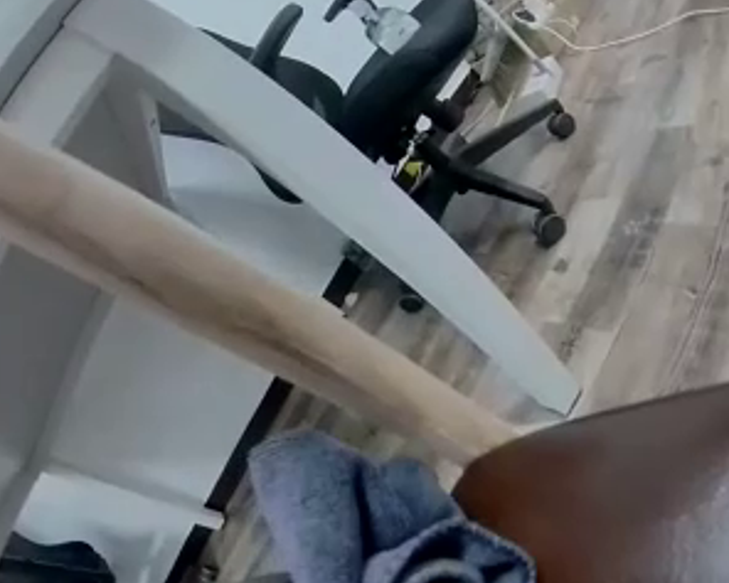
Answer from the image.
The white slanted table beam at (306, 190) and pixel (306, 252) sit about 100.7 centimeters from each other.
Taking depth into account, the round pale spindle at (156, 274) and pixel (461, 170) are 93.6 centimeters apart.
The estimated depth of the white slanted table beam at (306, 190) from the camera is 33.3 centimeters.
The camera is separated from pixel (129, 335) by 108.2 centimeters.
